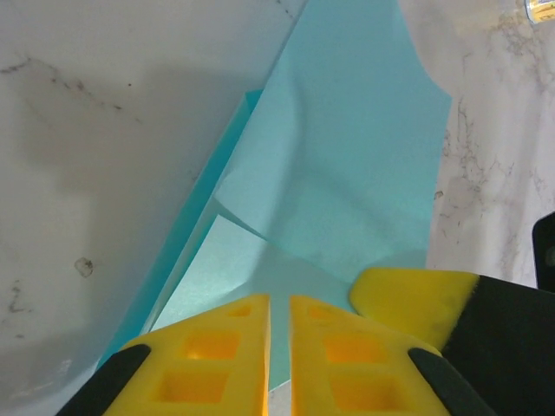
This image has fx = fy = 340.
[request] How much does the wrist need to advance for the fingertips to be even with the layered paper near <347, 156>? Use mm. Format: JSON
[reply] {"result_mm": 72}
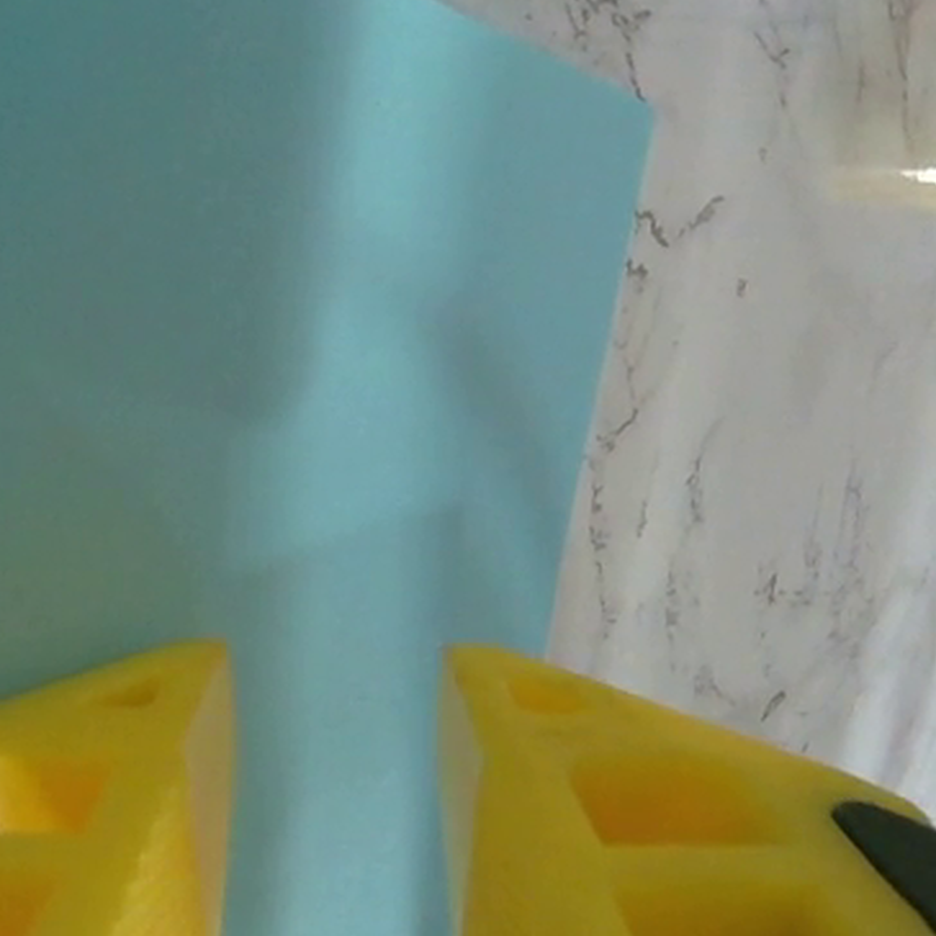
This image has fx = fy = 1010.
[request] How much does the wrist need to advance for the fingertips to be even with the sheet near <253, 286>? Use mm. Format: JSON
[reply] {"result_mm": 11}
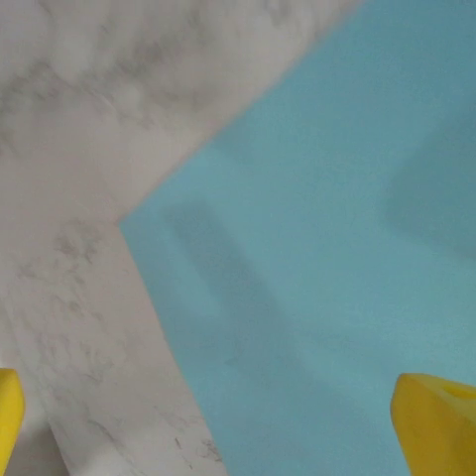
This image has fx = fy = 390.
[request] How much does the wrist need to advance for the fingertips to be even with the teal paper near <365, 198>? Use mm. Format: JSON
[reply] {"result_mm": 40}
